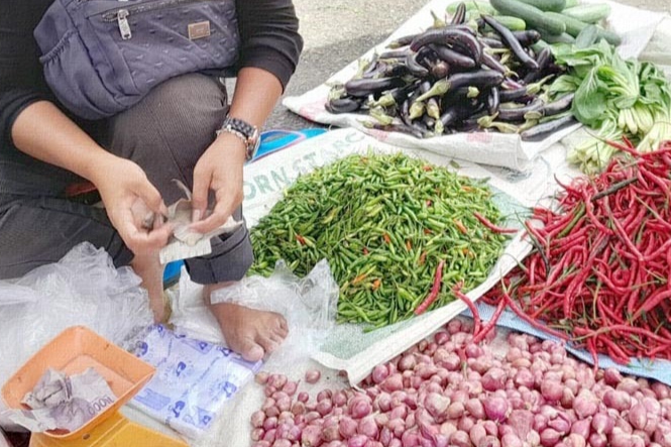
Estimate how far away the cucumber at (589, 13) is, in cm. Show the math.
Endpoints: (561, 13), (610, 11)
Real span: about 21.1 cm
Span in the image = sqrt((610 - 561)^2 + (13 - 11)^2) = 49 px
Focal length: about 890 px
Distance = focal length * real span / span in the image = 890 * 21.1 / 49 = 383.2 cm
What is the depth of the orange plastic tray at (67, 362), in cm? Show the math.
Endpoints: (47, 435), (132, 354)
Real span: about 25.4 cm
Span in the image = sqrt((132 - 47)^2 + (435 - 354)^2) = 117 px
Distance = focal length * real span / span in the image = 890 * 25.4 / 117 = 193.2 cm
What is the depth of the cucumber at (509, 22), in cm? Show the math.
Endpoints: (489, 16), (526, 26)
Real span: about 15.8 cm
Span in the image = sqrt((526 - 489)^2 + (26 - 16)^2) = 38 px
Distance = focal length * real span / span in the image = 890 * 15.8 / 38 = 370.1 cm
